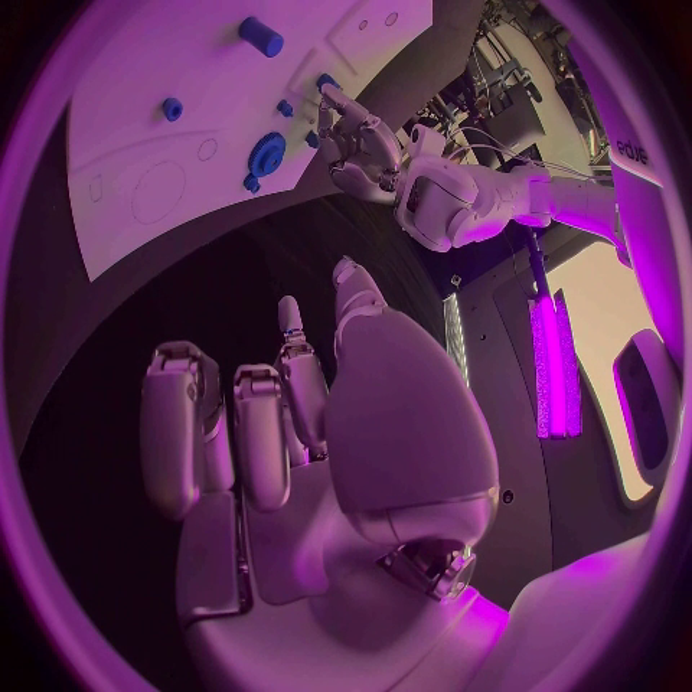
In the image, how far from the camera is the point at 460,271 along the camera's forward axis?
89.58 inches

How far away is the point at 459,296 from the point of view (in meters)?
2.343

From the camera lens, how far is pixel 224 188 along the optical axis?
0.208 metres

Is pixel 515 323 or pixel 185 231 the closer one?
pixel 185 231

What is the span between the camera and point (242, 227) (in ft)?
1.179

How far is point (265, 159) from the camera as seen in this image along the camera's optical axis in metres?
0.211

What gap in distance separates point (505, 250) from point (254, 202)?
3029mm

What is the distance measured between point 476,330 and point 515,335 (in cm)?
45.6

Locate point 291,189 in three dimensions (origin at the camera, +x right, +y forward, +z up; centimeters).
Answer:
(-12.1, 41.3, 31.0)

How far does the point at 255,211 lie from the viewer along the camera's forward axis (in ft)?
1.171

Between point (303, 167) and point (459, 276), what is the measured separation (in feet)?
8.649

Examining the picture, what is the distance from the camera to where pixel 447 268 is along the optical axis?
232.2 cm

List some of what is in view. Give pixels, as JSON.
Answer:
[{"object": "task board", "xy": [159, 160]}]

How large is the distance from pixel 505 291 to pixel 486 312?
334mm

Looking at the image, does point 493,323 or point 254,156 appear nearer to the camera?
point 254,156

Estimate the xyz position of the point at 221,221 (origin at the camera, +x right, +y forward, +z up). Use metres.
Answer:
(-0.214, 0.282, 0.179)

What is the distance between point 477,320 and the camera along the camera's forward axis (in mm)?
1893
